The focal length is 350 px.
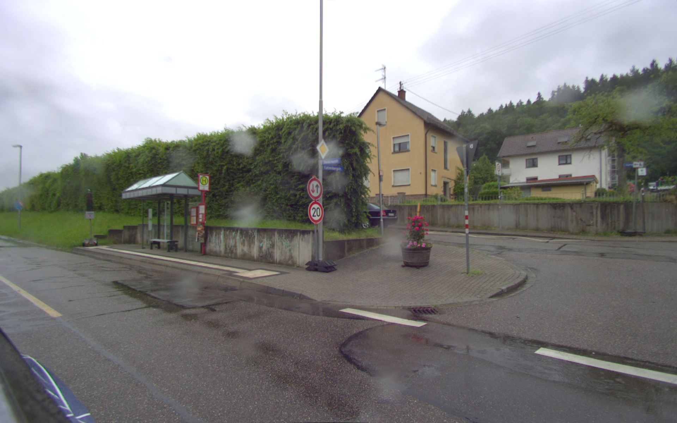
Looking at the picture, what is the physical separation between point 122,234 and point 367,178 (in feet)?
48.8

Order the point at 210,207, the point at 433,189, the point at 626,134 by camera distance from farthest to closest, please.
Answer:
the point at 433,189
the point at 626,134
the point at 210,207

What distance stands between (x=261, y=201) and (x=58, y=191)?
29696 mm

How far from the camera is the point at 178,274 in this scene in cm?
1017

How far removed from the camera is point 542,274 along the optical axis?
7.85 metres

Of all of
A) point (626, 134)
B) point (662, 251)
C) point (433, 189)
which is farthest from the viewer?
point (433, 189)

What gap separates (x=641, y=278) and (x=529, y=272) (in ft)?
6.59

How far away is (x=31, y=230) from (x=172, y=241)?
24.0m

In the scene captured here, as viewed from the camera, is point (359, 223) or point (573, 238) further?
point (573, 238)

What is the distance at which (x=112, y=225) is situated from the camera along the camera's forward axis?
840 inches

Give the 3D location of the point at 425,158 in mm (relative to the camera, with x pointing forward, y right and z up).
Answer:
(27865, 7274, 3972)

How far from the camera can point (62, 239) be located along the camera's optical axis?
21.2m

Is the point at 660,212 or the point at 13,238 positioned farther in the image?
the point at 13,238

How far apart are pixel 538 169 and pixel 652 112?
37.6 m

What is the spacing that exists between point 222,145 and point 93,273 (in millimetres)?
7670

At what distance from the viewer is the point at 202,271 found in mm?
9623

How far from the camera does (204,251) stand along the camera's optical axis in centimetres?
1338

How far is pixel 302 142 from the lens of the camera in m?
12.4

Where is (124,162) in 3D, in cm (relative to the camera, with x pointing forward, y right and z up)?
(2208, -1313, 292)

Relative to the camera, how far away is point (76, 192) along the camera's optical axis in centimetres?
3013

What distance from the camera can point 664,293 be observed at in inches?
238

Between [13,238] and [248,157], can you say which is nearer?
[248,157]

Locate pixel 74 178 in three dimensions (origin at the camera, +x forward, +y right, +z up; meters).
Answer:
(29.90, -22.00, 2.61)
